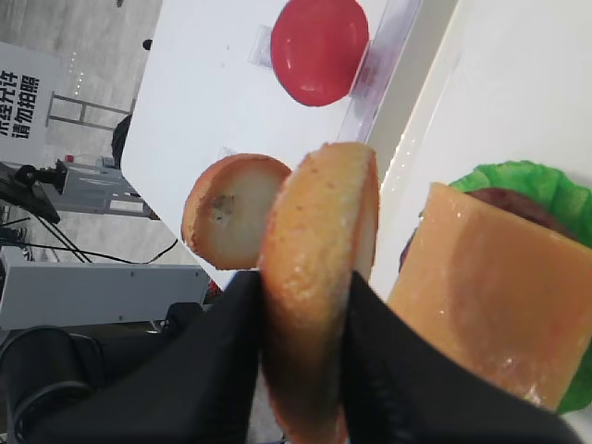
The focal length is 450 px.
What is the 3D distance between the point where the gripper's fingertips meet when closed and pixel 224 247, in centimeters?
21.6

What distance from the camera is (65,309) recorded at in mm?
883

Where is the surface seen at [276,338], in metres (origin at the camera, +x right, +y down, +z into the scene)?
(-0.005, 0.030, 0.105)

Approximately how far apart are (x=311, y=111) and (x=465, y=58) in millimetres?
141

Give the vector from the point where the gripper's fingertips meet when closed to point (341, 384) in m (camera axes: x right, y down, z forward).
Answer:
(0.011, 0.017, -0.013)

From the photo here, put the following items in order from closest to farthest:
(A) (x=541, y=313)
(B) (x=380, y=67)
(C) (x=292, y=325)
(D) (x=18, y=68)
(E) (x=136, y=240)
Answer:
(C) (x=292, y=325)
(A) (x=541, y=313)
(B) (x=380, y=67)
(D) (x=18, y=68)
(E) (x=136, y=240)

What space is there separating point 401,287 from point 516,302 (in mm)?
57

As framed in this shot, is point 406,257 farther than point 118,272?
No

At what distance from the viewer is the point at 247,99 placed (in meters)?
0.460

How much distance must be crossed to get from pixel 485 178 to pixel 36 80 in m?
2.677

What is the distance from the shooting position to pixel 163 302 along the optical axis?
1012mm

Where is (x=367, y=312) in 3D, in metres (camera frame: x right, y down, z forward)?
(0.014, 0.022, 0.094)

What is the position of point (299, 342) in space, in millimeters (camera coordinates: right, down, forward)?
(0, 30, 100)

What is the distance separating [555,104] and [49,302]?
898mm

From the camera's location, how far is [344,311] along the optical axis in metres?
0.100

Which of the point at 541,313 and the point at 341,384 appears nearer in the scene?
the point at 341,384

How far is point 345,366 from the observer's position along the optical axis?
104 mm

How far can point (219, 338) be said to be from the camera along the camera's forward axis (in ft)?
0.275

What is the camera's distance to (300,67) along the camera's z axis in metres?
0.301

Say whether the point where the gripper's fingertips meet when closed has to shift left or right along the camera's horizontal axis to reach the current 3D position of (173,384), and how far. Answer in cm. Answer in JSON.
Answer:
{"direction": "left", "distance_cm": 1.8}

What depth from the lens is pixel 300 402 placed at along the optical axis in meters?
0.107

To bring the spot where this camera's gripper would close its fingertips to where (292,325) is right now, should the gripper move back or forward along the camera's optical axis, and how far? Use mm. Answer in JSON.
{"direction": "back", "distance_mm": 22}

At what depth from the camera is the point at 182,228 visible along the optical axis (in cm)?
31.9

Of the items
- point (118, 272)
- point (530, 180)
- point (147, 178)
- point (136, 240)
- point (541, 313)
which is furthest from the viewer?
point (136, 240)

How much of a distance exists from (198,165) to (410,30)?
30.0 cm

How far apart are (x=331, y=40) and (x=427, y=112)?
8.0 cm
